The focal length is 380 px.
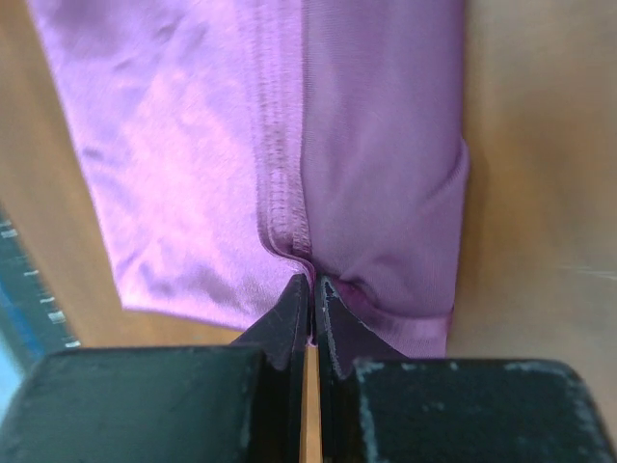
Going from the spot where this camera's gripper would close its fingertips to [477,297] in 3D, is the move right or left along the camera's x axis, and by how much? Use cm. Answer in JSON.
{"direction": "right", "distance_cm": 5.7}

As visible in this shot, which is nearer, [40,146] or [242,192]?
[242,192]

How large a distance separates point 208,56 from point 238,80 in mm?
15

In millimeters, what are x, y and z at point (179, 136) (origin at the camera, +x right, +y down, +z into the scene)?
(-55, -41, 153)

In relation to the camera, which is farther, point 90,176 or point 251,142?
point 90,176

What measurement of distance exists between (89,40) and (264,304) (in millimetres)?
131

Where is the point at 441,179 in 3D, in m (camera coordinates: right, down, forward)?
(0.038, -0.018, 0.116)

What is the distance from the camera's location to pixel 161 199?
0.169 metres

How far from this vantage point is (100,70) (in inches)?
6.22

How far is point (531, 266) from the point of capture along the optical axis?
118mm

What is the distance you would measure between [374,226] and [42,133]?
0.664 ft

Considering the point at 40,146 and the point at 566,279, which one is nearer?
the point at 566,279

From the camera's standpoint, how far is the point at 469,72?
10.7 cm

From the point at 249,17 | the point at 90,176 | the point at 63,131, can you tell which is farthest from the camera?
the point at 63,131

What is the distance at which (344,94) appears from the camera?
12.1 cm

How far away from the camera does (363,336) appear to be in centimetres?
8.6

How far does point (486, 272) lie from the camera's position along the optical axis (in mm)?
125

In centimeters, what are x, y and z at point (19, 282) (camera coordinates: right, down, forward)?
(-23.0, 3.5, 29.0)

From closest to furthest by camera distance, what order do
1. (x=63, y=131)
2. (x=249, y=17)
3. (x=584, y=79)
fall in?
(x=584, y=79), (x=249, y=17), (x=63, y=131)

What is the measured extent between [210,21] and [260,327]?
4.28 inches

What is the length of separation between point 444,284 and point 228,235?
87 millimetres

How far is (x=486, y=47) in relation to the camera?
0.103 m

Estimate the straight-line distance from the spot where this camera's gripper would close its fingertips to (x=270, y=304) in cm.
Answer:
2.2

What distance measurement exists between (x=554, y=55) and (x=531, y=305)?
0.243ft

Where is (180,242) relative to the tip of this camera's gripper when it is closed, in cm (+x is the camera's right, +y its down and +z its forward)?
(-6.0, -1.6, 2.2)

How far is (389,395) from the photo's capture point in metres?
0.031

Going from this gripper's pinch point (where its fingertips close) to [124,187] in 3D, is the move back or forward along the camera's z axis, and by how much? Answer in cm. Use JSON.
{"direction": "forward", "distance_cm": 2.6}
